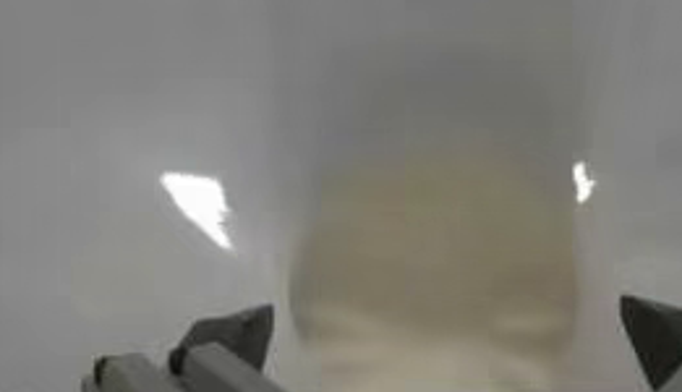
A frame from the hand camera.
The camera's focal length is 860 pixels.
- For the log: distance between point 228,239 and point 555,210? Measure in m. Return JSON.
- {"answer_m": 0.094}
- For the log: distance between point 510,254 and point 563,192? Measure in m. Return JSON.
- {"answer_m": 0.024}
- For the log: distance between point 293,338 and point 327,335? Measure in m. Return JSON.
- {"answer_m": 0.010}
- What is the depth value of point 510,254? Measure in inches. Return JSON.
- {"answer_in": 9.8}
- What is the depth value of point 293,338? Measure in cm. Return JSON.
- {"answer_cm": 25.7}
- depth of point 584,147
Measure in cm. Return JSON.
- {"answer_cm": 23.9}
